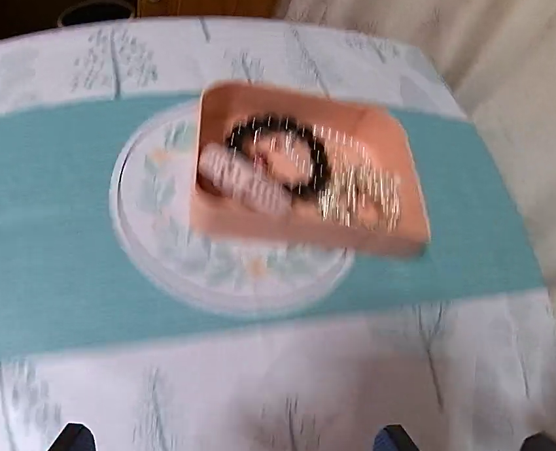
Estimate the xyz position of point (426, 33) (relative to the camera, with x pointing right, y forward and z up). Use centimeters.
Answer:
(24.5, 57.9, 32.8)

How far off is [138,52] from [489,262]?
414 mm

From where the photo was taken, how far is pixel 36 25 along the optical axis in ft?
3.575

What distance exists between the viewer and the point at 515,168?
0.436m

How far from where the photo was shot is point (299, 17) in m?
0.874

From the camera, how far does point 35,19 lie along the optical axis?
1073 millimetres

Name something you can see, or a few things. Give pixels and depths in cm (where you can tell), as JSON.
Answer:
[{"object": "black bead bracelet", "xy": [314, 146]}, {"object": "pink open box", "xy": [363, 234], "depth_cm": 29.0}, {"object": "pale bead bracelet", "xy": [245, 182]}, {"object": "round patterned plate", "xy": [167, 247], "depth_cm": 28.1}]

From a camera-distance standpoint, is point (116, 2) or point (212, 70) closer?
point (212, 70)

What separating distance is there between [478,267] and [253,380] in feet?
0.828

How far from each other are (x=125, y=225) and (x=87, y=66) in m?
0.197

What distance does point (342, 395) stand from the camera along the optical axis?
264 mm

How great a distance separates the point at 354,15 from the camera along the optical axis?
0.693 meters

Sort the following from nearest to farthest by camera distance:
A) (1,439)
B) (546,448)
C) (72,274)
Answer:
(546,448) → (1,439) → (72,274)

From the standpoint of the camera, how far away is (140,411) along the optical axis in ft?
0.727

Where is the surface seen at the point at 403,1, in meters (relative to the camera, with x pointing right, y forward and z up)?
(0.224, 0.607, 0.404)

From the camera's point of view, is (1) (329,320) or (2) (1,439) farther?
(1) (329,320)

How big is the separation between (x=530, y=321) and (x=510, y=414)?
0.347 ft

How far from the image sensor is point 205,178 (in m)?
0.276
